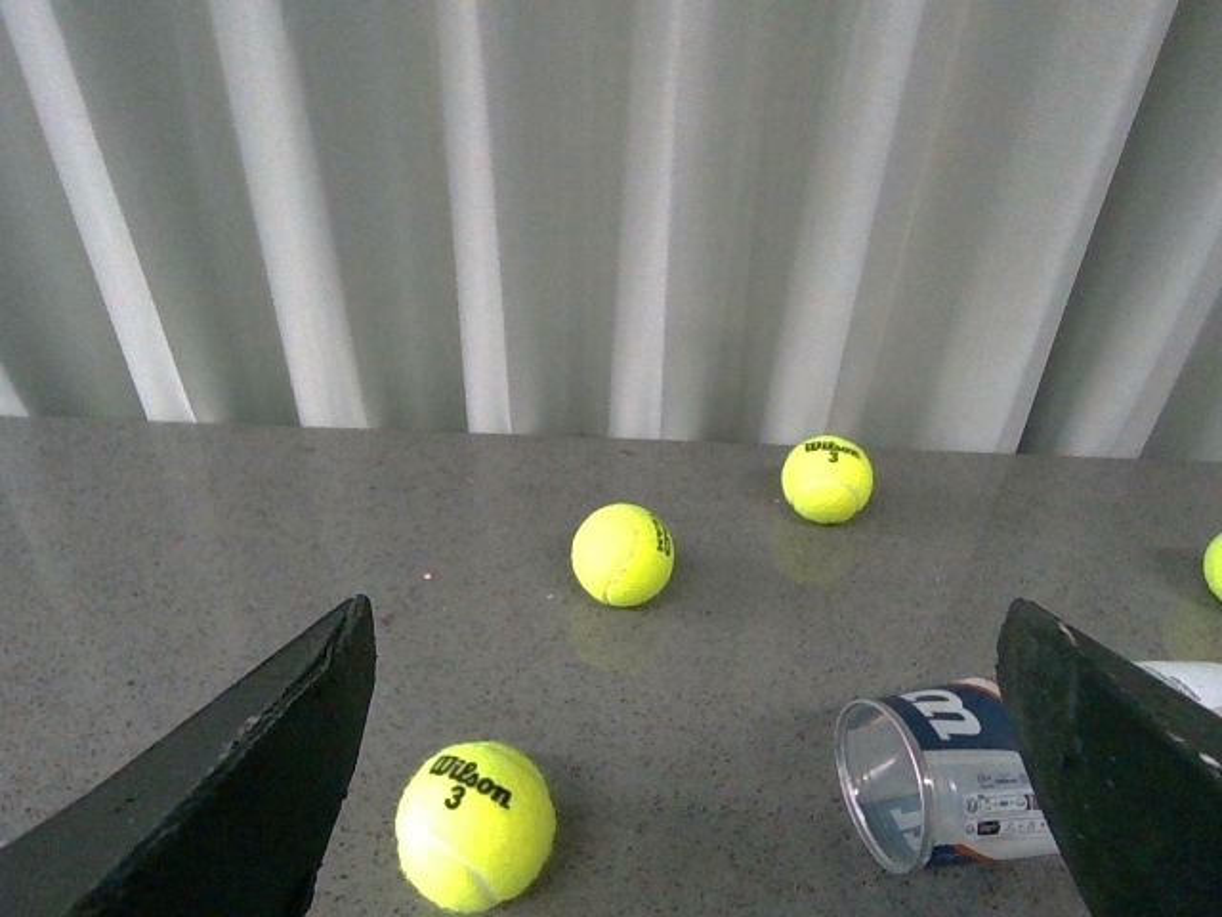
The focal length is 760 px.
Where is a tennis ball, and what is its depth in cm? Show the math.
Location: (478, 816)
Opposite edges: (396, 827), (554, 827)
Span in pixels = 554 − 396 = 158 px
Actual span ≈ 6.7 cm
Depth = focal length × actual span / span in pixels = 760 × 6.7 / 158 = 32.2 cm
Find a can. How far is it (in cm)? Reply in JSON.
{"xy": [936, 788], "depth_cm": 30.7}
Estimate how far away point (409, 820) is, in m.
0.313
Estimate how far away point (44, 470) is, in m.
0.610
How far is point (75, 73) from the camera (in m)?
0.523
